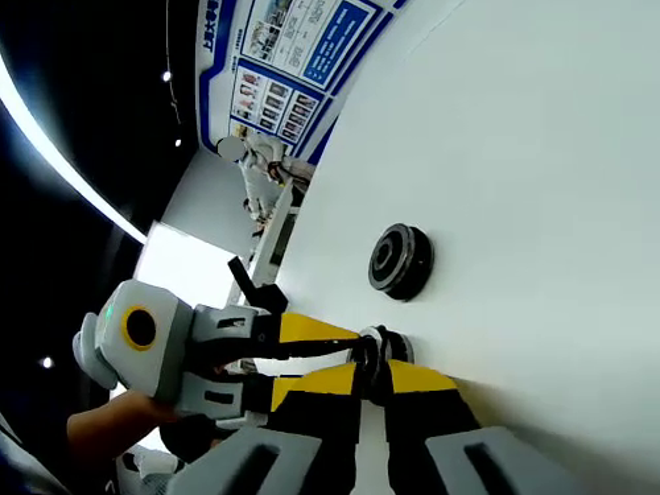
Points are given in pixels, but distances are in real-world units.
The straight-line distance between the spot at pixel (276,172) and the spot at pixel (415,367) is 224.1 centimetres.
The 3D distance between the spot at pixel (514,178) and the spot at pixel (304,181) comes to 217.1 centimetres.
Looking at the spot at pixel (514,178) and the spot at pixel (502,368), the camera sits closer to the spot at pixel (502,368).
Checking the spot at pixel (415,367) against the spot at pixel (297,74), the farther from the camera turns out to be the spot at pixel (297,74).
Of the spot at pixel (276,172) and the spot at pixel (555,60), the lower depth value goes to the spot at pixel (555,60).
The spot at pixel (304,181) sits 219.8 centimetres from the camera.
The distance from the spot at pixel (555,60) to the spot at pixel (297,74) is 289.7 centimetres.
